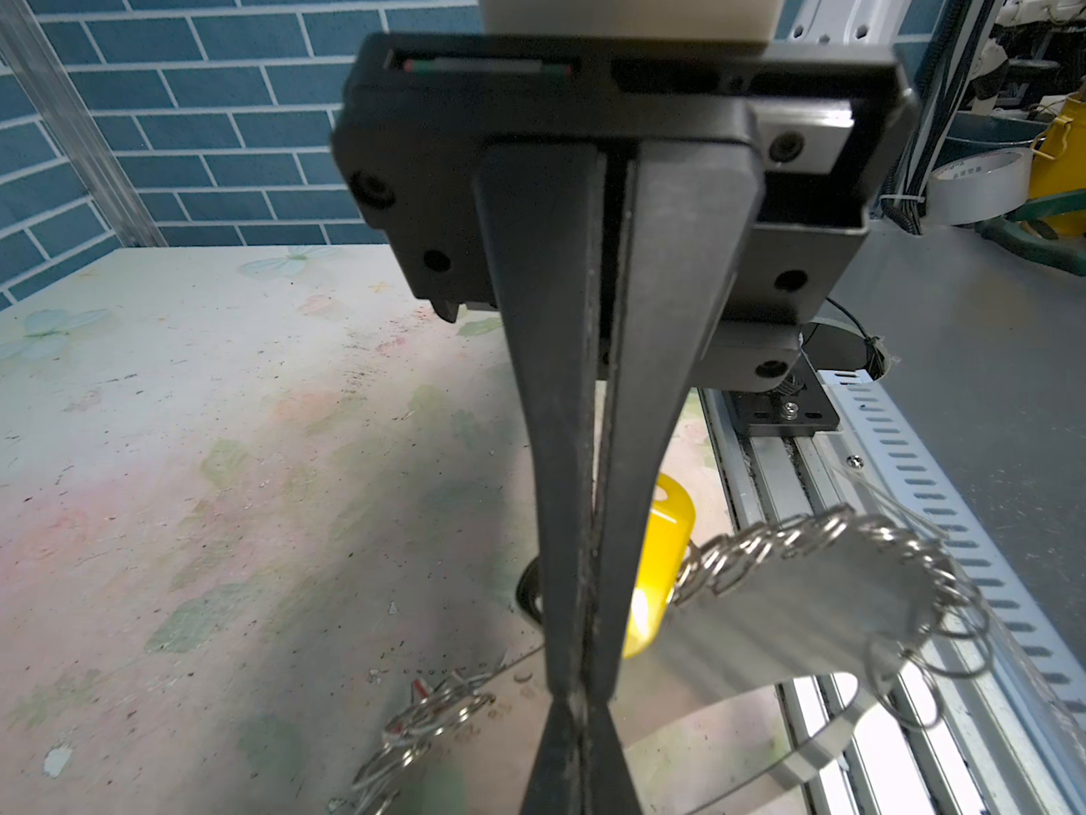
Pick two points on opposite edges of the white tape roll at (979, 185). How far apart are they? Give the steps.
Actual span ≈ 7.2 cm
Edges: (971, 156), (984, 219)
Span in the image = √((984 - 971)² + (219 - 156)²) = 64 px
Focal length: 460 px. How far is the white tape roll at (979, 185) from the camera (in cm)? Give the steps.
Distance = focal length · actual span / span in the image = 460 · 7.2 / 64 = 51.8 cm
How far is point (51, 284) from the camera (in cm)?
55.0
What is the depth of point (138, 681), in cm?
21.2
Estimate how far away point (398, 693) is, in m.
0.205
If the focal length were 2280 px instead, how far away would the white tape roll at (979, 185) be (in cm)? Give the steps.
Distance = focal length · actual span / span in the image = 2280 · 7.2 / 64 = 256.5 cm
